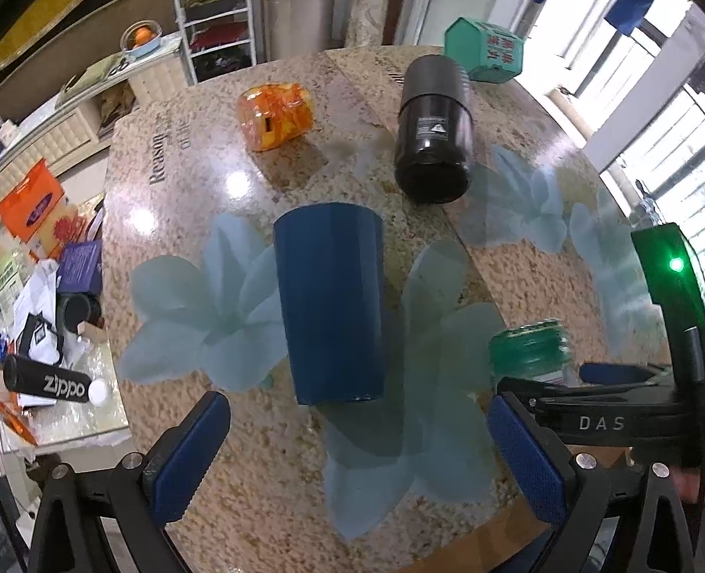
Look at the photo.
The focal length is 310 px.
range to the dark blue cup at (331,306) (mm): 166
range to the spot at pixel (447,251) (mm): 256
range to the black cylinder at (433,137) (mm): 216
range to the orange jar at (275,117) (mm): 233
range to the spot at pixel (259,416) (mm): 197
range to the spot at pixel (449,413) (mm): 208
